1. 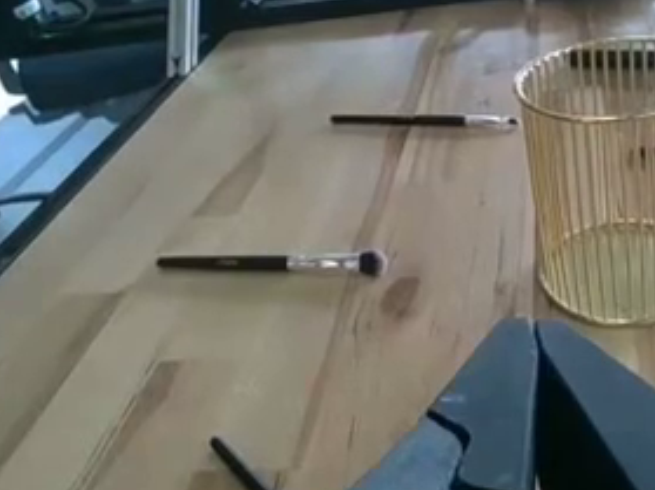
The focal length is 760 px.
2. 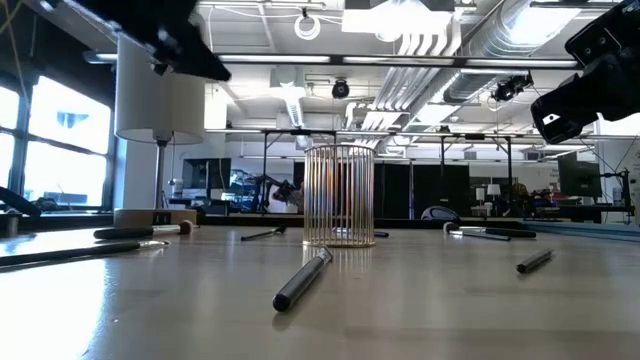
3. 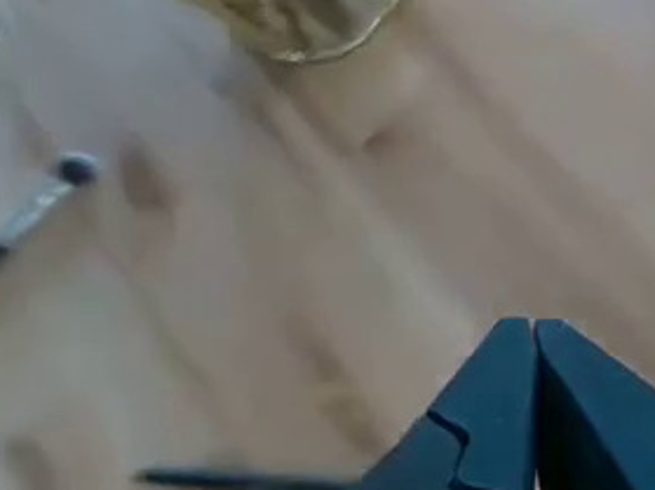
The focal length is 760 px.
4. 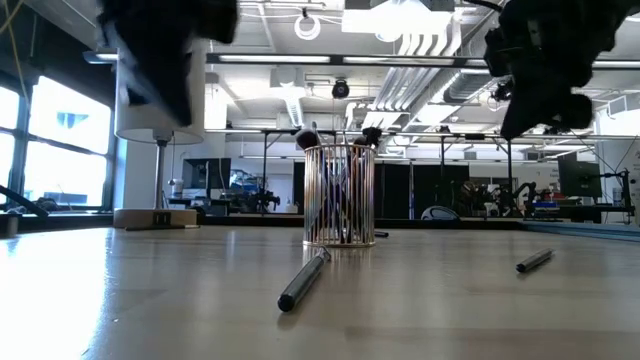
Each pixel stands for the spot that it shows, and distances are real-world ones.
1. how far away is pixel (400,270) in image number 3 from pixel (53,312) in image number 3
Approx. 0.150 m
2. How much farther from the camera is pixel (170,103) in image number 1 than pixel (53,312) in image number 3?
0.334 m
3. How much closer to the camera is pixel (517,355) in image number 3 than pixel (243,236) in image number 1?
0.370 m
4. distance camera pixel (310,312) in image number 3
Approx. 0.266 m
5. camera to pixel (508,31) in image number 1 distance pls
Approx. 0.629 m
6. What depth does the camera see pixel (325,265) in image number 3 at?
Approx. 0.265 m
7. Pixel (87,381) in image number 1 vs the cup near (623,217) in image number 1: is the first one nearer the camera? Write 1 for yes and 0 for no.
0
